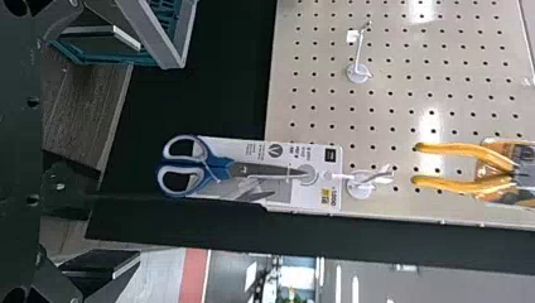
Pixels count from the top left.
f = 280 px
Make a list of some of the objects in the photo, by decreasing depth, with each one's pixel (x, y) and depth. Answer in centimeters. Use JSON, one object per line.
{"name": "white pegboard hook", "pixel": [357, 72], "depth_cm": 42.0}
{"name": "beige pegboard", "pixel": [451, 71], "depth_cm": 41.7}
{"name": "teal plastic basket", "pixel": [167, 11], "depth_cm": 40.0}
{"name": "white pegboard hook", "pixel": [370, 190], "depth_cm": 37.1}
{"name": "blue-handled scissors", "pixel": [188, 166], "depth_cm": 31.2}
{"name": "yellow-handled pliers", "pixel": [512, 174], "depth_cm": 28.4}

